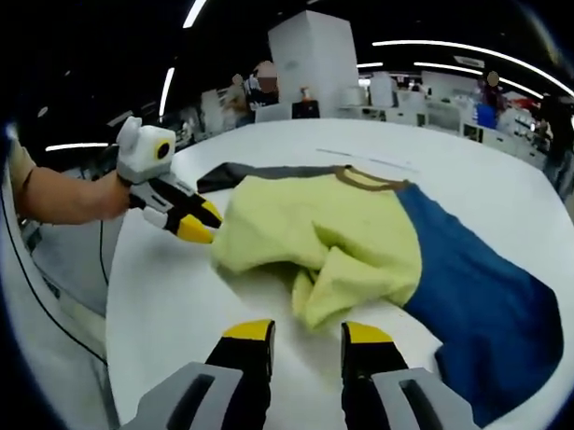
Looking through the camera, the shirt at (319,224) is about 17.6 centimeters away.
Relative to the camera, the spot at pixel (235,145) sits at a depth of 85.1 centimeters.
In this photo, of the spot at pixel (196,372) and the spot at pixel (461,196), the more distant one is the spot at pixel (461,196).
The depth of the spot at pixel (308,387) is 8.7 centimeters.
